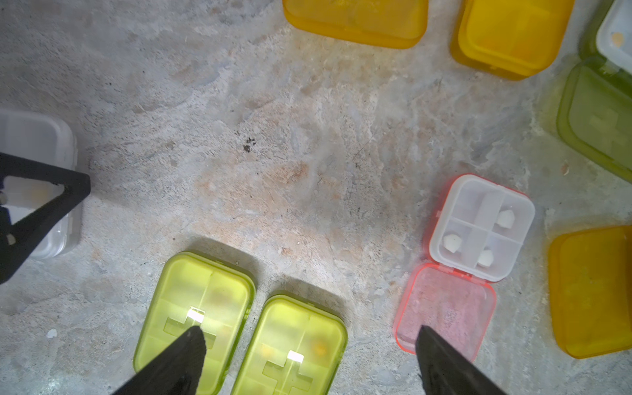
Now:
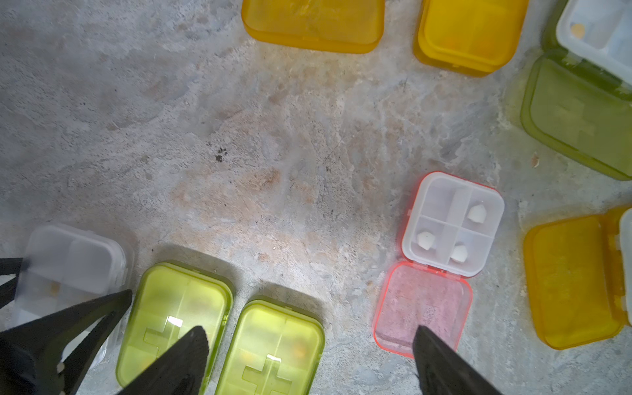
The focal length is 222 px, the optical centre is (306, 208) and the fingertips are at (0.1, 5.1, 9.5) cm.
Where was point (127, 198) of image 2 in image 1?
[151, 184]
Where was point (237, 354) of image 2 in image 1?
[258, 349]
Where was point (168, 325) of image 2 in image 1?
[190, 316]
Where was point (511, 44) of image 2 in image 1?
[552, 49]
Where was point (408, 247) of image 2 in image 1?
[436, 248]
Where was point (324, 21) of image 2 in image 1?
[363, 13]
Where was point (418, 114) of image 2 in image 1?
[451, 114]
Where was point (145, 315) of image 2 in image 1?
[166, 305]
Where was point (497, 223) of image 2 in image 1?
[526, 229]
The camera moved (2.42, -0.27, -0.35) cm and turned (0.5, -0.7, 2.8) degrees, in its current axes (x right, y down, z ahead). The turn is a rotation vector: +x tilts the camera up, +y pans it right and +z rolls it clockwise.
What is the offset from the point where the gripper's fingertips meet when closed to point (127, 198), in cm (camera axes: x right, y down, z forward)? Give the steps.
Match in image 1: (151, 184)
Lens distortion: small
Without the rotation = (151, 184) rotated by (-0.5, 0.7, -2.8) degrees = (154, 194)
Parallax in x = 154 - 127 = 27 px
Pixels from centre = 154 - 306 = -152 px
Depth = (focal length * move right - pixels from centre * move ahead) / parallax = (222 * 2.42 - (-152) * (-0.35)) / 27 = (537.24 - 53.2) / 27 = 484.04 / 27 = 17.9 cm
Right of the camera = (x - centre x) * depth / focal length = (127 - 306) * 17.9 / 222 = -14.4 cm
Down from the camera = (y - centre y) * depth / focal length = (198 - 208) * 17.9 / 222 = -0.8 cm
Offset = (right, down, depth) - fingertips = (-14.4, -0.8, 17.9) - (0.1, 5.1, 9.5) = (-14.5, -5.9, 8.4) cm
Between the fingers? no
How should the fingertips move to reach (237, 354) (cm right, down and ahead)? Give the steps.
Match in image 1: (258, 349)
Lens distortion: small
Without the rotation = (258, 349) rotated by (-0.5, 0.7, -2.8) degrees = (268, 354)
Parallax in x = 268 - 237 = 31 px
Pixels from centre = 268 - 306 = -38 px
Depth = (focal length * move right - pixels from centre * move ahead) / parallax = (222 * 2.42 - (-38) * (-0.35)) / 31 = (537.24 - 13.3) / 31 = 523.94 / 31 = 16.9 cm
Right of the camera: about -5.2 cm
Down from the camera: about 10.3 cm
Offset = (right, down, depth) - fingertips = (-5.2, 10.3, 16.9) - (0.1, 5.1, 9.5) = (-5.3, 5.2, 7.4) cm
Between the fingers? no
